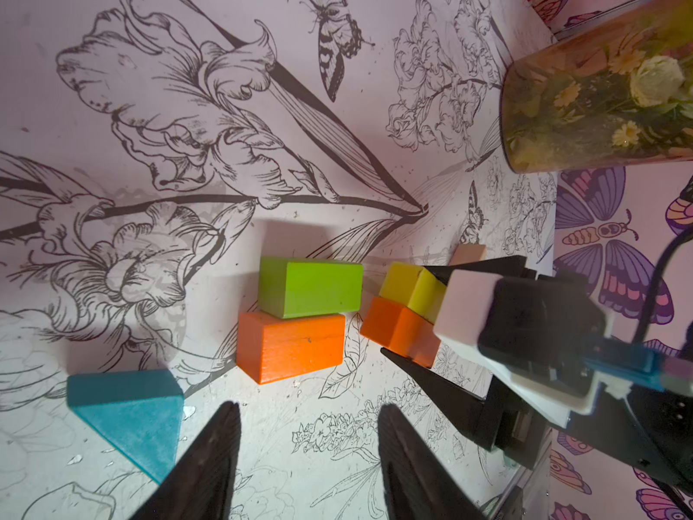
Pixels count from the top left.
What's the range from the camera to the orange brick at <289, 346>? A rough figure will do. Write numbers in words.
six inches
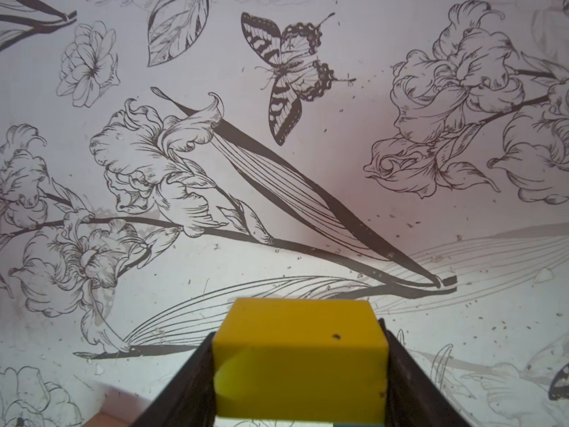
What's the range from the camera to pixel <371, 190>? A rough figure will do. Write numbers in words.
six inches
